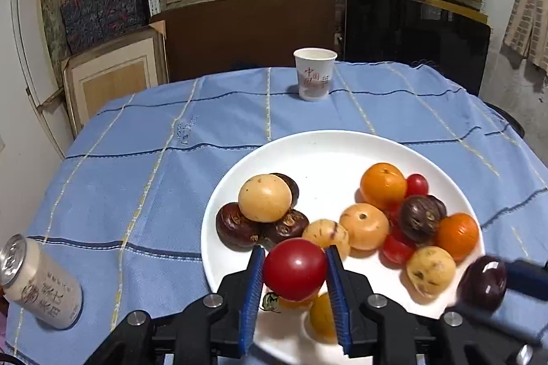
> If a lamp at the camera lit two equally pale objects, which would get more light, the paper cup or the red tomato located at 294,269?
The red tomato.
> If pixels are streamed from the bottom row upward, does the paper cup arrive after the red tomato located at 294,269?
Yes.
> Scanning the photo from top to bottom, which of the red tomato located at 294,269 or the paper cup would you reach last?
The red tomato.
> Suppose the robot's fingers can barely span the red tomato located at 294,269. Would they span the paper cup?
No.
